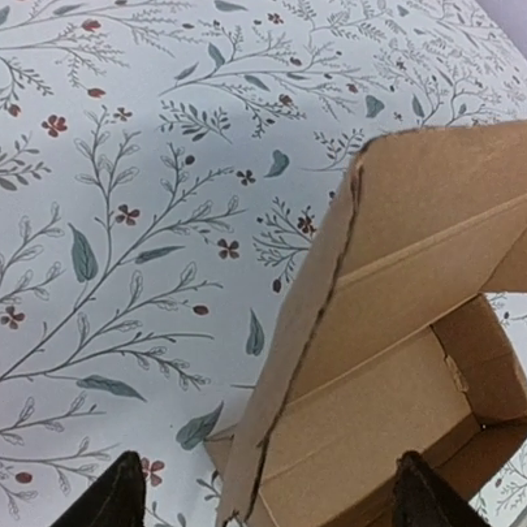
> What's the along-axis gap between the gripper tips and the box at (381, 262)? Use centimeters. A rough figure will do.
That'd be 5 cm.
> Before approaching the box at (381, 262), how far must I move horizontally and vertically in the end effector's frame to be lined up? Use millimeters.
The gripper should go 32 mm to the right and 31 mm up.
